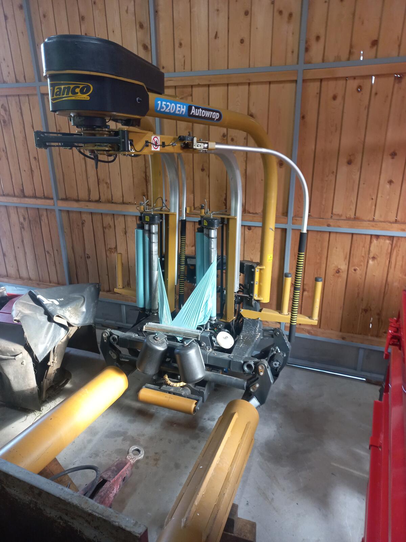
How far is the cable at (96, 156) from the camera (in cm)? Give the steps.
Opposite edges: (76, 149), (117, 156)
Actual span ≈ 21.6 cm
Span in pixels = √((117 - 76)² + (156 - 149)²) = 42 px
Focal length ≈ 390 px
Depth = focal length × actual span / span in pixels = 390 × 21.6 / 42 = 200.6 cm
